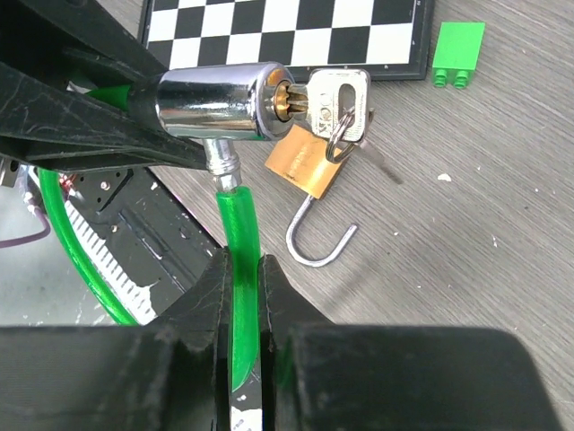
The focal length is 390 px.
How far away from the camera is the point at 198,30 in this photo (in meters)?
0.410

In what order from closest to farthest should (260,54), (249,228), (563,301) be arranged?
(249,228) < (563,301) < (260,54)

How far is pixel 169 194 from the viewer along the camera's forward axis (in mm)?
432

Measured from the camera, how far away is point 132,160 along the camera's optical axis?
16.7 centimetres

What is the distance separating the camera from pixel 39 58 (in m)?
0.126

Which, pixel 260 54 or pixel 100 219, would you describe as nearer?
pixel 260 54

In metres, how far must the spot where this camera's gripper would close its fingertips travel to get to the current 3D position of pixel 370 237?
0.229

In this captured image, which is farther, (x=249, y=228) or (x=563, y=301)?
(x=563, y=301)

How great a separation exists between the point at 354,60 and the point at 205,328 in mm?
333

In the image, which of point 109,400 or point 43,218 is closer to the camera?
point 109,400

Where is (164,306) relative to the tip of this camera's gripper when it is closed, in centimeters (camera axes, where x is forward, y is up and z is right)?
(26.5, -8.2, -11.9)

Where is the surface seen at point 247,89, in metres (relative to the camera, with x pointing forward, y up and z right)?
(0.102, 0.033, -0.011)

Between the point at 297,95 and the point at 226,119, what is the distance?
0.021 m

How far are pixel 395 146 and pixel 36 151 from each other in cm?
29.4

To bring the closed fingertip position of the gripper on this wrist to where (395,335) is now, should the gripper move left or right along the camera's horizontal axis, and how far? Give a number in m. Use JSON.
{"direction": "right", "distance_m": 0.025}

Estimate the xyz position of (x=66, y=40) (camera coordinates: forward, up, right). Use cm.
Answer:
(11.8, 5.6, -7.0)

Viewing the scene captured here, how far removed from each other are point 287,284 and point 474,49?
29.6 cm

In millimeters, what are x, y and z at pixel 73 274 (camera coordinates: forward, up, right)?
(458, -73, -265)

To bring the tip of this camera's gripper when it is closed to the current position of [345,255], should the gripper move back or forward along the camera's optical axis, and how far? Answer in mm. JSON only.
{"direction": "forward", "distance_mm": 216}

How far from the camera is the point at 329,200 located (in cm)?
37.3

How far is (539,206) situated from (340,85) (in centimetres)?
29.4

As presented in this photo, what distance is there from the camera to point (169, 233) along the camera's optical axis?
42.3cm

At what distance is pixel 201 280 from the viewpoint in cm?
10.6

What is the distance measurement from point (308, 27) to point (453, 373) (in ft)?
1.280

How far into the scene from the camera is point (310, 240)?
1.233 ft

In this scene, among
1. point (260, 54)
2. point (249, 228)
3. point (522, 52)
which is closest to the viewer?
point (249, 228)

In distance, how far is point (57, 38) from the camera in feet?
0.383
